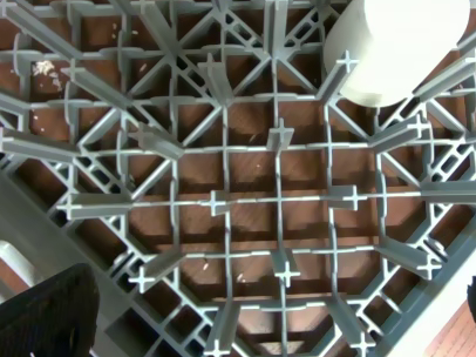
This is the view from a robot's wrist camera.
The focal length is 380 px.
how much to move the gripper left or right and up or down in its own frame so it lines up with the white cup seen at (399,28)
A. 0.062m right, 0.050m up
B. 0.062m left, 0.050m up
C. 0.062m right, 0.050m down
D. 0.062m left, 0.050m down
A
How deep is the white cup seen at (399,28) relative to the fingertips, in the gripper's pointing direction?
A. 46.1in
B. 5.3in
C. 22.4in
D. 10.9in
B
